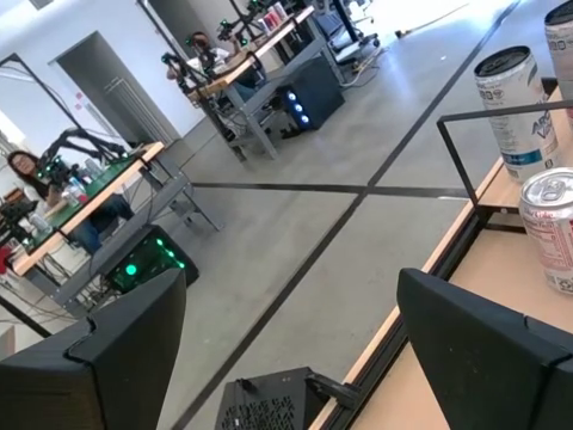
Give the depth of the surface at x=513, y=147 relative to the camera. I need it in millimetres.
495 millimetres

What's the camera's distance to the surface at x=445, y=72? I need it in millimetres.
3006 millimetres

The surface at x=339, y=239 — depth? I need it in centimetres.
213.8 centimetres

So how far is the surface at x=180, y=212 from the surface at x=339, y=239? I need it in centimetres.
157.8 centimetres

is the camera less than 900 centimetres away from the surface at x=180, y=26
yep

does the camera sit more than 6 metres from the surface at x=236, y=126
nope

